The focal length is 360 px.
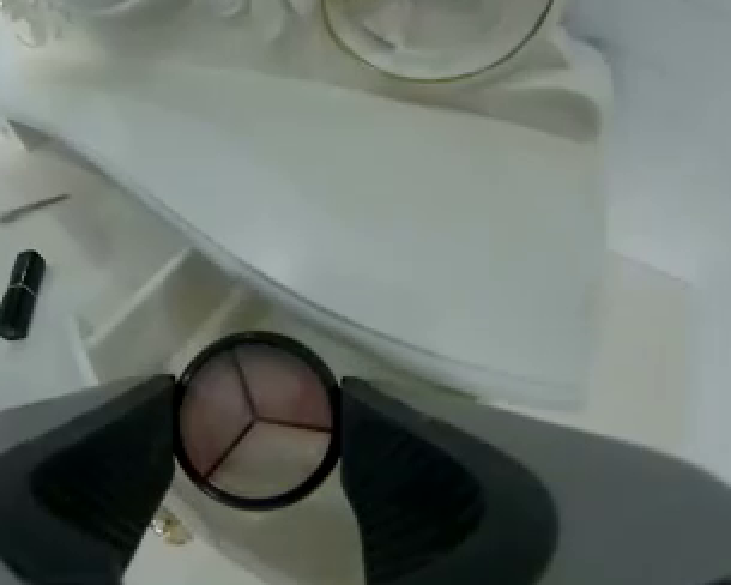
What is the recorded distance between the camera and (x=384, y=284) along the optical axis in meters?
0.13

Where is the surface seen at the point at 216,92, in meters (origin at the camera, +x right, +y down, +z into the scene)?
(-0.095, -0.133, 0.201)

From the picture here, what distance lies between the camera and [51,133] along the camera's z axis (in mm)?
191

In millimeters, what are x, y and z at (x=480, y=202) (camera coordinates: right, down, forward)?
(49, -36, 153)

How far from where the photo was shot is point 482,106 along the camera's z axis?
0.17 metres

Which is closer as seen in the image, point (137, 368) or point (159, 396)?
point (159, 396)

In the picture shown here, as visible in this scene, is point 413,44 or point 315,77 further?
point 315,77

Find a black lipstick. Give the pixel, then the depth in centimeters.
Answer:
(22, 291), 19.4 centimeters

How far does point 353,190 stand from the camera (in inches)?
6.07

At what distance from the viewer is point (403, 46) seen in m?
0.15

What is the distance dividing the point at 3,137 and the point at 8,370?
0.38 m

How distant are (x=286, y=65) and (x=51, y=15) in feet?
1.15

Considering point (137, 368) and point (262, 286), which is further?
point (137, 368)

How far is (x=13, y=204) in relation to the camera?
0.26m

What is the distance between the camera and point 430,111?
0.18 meters

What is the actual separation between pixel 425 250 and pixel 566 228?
62 millimetres

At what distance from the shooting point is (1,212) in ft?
0.83

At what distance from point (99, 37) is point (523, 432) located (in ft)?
1.41

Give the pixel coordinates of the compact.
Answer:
(260, 423)

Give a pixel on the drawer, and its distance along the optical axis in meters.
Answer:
(147, 334), 0.153 meters
